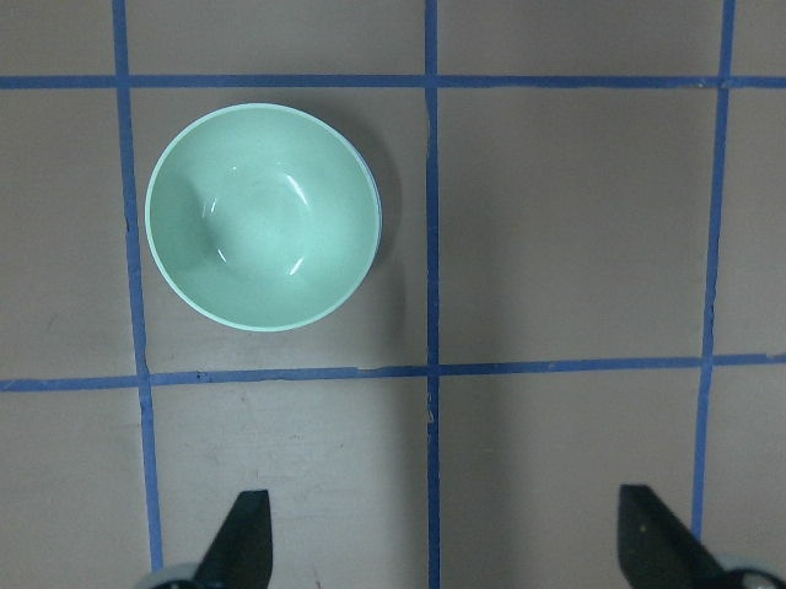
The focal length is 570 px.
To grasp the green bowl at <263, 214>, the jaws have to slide left.
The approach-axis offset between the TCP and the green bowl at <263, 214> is 29.9 cm.
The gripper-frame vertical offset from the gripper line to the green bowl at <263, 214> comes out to 8.9 cm up.
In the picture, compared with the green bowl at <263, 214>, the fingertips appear lower.
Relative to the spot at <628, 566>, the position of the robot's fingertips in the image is higher.
